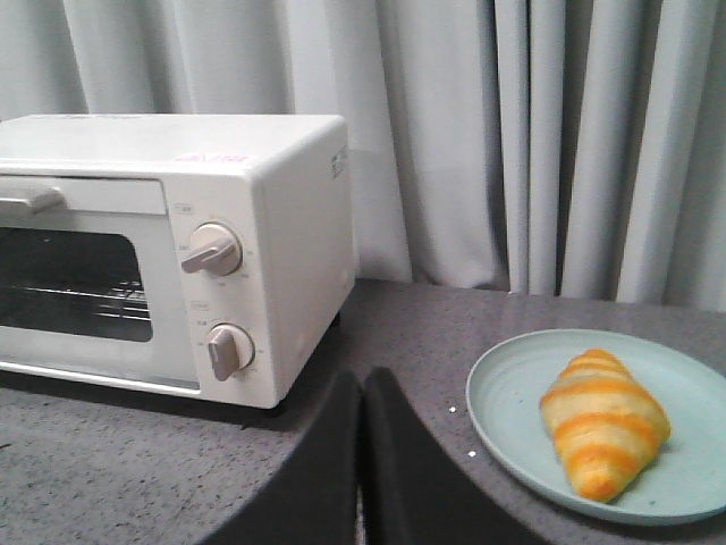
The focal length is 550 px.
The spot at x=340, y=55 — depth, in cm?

59

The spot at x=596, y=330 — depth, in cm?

51

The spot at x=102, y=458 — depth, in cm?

42

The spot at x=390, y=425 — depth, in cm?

9

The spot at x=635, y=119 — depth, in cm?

56

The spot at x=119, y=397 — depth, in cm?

49

